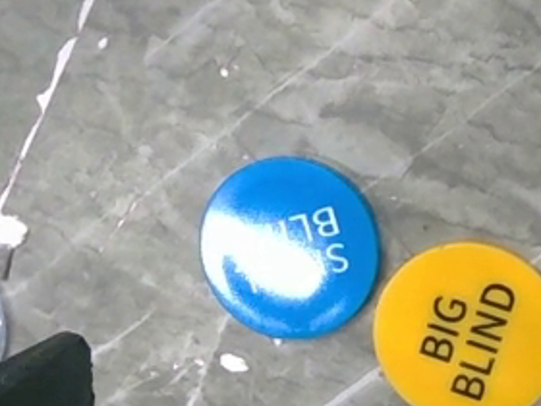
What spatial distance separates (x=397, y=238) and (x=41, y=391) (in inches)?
4.58

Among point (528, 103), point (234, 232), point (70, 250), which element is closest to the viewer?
point (528, 103)

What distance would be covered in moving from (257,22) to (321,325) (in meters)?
0.083

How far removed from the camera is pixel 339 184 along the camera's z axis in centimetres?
22.0

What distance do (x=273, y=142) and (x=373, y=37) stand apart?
39 mm

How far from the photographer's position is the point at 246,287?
0.761 feet

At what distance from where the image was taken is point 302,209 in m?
0.223

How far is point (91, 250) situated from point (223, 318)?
0.144ft

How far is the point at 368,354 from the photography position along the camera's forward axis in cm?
22.9

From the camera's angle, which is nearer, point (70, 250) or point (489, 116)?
point (489, 116)

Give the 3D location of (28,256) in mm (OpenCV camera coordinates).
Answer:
(-72, 16, 259)

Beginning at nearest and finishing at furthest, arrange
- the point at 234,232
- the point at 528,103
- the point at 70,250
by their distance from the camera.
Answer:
the point at 528,103 → the point at 234,232 → the point at 70,250

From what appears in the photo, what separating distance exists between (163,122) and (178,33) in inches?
0.97

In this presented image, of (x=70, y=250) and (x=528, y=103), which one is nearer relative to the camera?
(x=528, y=103)

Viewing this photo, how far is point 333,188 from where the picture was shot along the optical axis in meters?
0.220

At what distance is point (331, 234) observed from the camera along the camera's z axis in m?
0.222

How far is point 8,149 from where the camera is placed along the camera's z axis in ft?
0.839

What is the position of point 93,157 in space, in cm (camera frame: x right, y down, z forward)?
(-5.0, -1.3, 24.7)

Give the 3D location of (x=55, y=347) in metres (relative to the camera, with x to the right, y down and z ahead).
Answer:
(-0.034, 0.023, 0.139)

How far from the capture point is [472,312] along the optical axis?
213mm

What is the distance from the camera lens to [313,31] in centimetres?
22.1
